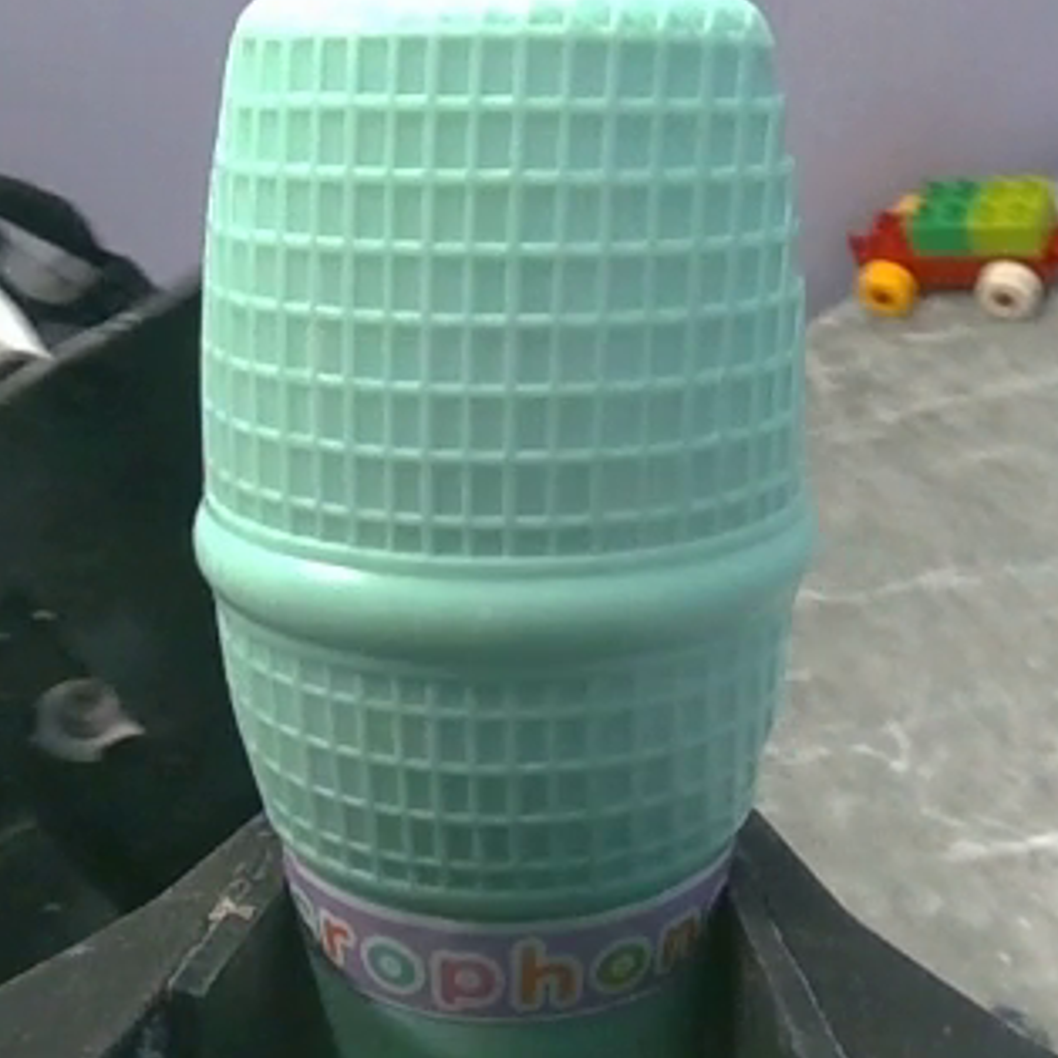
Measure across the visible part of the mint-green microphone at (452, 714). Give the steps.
Actual size ≈ 3.7 cm
Opposite edges: (240, 714), (773, 714)
Size in pixels = 773 - 240 = 533 px
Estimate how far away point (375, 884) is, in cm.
10.1
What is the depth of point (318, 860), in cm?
10.4
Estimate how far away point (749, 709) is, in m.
0.10
